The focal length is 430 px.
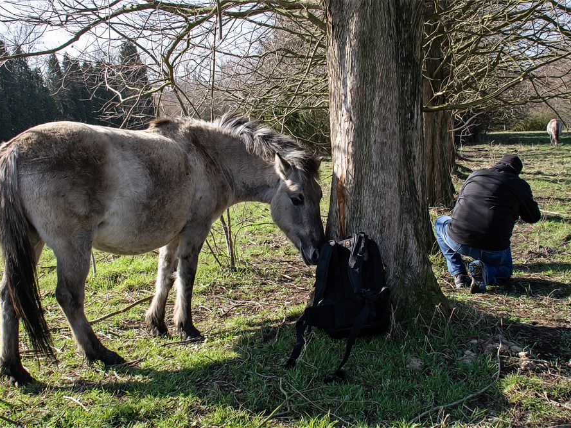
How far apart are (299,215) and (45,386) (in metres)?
2.64

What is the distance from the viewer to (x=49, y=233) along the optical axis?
3320 millimetres

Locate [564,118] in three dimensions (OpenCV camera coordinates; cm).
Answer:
(1965, -673, 3022)

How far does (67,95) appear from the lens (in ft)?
87.3

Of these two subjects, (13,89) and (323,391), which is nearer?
(323,391)

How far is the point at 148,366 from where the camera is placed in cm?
356

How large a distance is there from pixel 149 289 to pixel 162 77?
104 inches

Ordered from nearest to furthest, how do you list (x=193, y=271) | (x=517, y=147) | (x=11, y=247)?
(x=11, y=247), (x=193, y=271), (x=517, y=147)

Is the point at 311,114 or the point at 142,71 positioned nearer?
the point at 142,71

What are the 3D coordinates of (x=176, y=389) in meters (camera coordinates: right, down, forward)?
(-0.80, 1.29, 3.15)

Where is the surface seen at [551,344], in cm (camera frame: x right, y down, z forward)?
(219, 107, 353)

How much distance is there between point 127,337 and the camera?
4150mm

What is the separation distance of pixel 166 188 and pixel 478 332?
9.94 ft

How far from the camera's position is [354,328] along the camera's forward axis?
129 inches

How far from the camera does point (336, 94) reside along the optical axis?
387 cm

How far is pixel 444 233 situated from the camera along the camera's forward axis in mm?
5213

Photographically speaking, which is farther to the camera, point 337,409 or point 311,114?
point 311,114

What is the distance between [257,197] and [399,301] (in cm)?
185

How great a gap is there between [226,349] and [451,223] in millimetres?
2965

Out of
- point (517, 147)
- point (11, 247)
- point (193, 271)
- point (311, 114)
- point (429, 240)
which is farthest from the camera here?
point (517, 147)

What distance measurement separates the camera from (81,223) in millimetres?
3413

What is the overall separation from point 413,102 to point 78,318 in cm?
338

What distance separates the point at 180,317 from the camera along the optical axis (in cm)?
411
